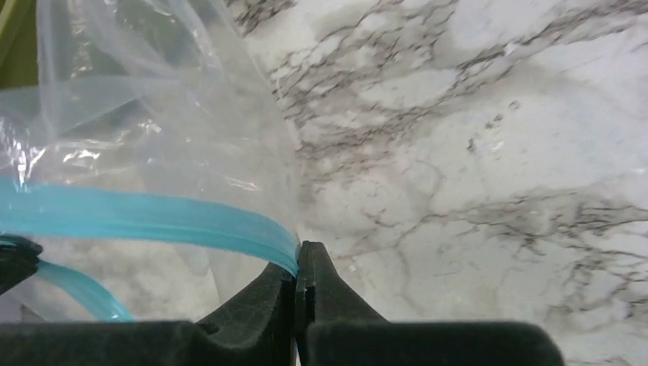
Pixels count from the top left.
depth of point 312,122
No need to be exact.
Around 356 millimeters
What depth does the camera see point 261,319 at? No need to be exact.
Around 78 millimeters
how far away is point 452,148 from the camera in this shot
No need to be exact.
Around 288 millimeters
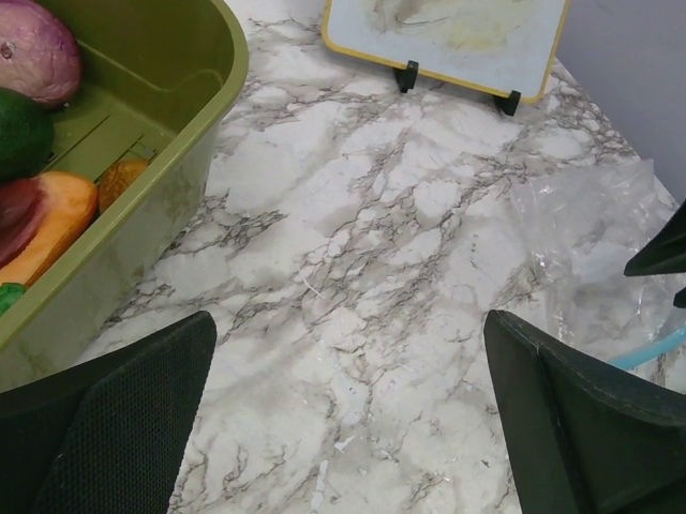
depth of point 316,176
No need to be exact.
Around 475 millimeters
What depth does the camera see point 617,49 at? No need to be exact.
Around 688 millimeters
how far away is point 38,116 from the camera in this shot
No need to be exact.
Around 343 millimeters
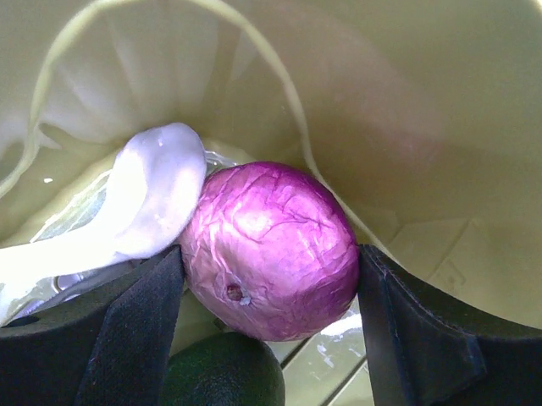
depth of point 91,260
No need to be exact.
Around 151 millimeters
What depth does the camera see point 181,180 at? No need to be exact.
Around 130 millimeters
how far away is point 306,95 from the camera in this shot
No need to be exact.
Around 105 millimeters
